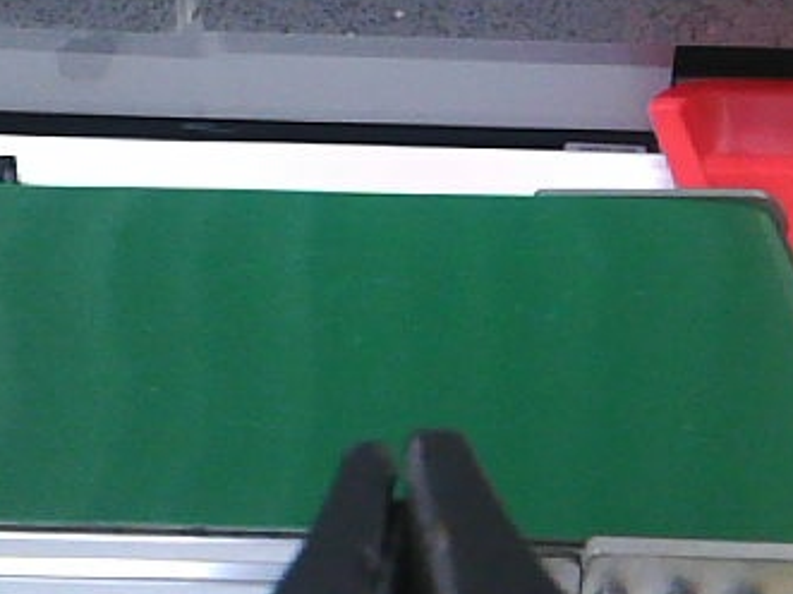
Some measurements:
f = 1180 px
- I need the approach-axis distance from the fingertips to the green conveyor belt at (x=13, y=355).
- 17.4 centimeters
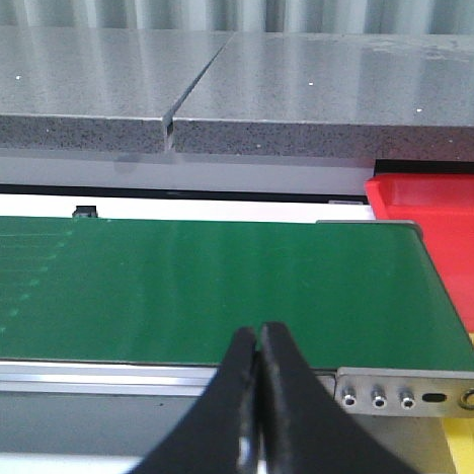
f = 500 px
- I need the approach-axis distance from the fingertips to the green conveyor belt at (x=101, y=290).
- 17.4 centimeters
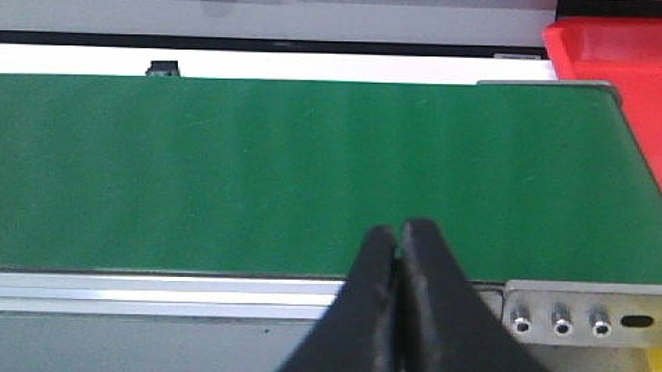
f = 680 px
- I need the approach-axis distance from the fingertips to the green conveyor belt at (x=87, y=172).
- 17.6 centimeters
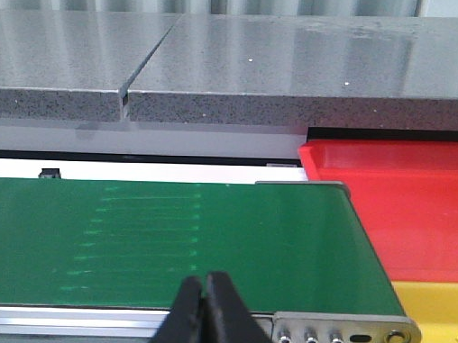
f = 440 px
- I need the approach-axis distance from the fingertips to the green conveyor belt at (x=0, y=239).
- 17.8 centimeters
